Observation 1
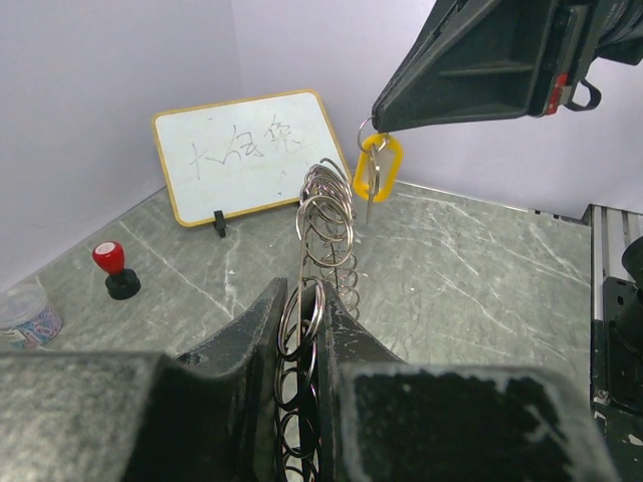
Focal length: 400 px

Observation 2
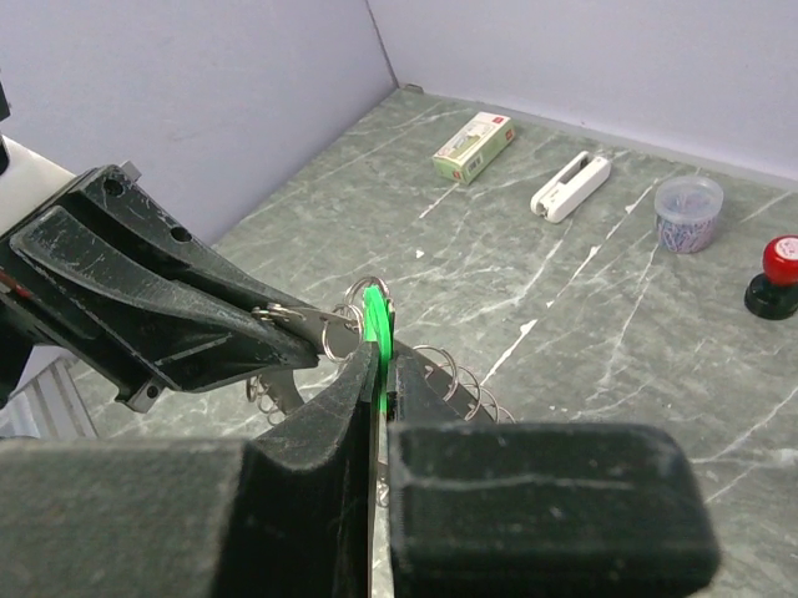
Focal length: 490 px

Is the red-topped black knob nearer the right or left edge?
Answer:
Right.
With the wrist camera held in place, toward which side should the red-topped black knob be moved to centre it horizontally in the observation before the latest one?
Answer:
Right.
